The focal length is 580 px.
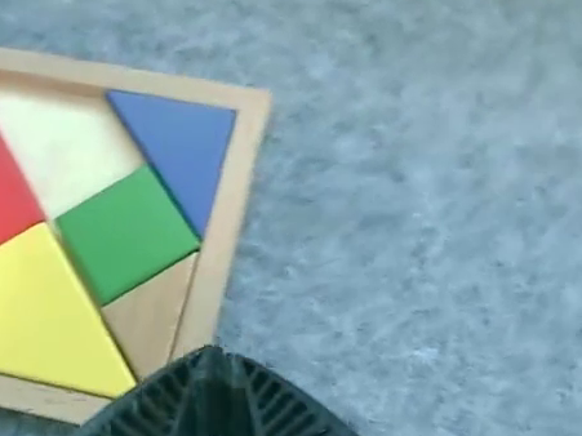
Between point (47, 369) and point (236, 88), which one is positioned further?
point (236, 88)

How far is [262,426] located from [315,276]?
0.298 feet

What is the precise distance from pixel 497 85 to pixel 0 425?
200 millimetres

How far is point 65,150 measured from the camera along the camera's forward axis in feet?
0.66

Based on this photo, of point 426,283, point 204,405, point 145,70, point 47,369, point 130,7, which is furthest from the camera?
point 130,7

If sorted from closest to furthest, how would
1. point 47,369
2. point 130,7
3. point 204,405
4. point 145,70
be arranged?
point 204,405 → point 47,369 → point 145,70 → point 130,7

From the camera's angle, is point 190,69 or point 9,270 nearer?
point 9,270

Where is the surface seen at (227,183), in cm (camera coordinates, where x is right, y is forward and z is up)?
(-2.1, 19.1, 1.1)

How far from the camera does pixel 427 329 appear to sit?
0.595 feet

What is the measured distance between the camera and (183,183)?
0.19 metres

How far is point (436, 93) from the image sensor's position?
215mm

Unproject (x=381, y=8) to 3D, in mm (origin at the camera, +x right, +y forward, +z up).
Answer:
(34, 229, 79)

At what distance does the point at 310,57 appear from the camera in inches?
8.68

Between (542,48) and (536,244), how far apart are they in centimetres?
7.7

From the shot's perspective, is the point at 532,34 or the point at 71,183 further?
the point at 532,34

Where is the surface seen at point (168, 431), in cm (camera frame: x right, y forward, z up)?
(-2.1, 9.7, -3.7)

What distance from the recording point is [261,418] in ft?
0.33

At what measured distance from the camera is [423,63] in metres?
0.22

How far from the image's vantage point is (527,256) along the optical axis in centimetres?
19.1

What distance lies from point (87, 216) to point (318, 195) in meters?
0.08

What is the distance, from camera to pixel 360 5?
0.752 ft

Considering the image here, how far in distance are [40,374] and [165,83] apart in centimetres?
10.6
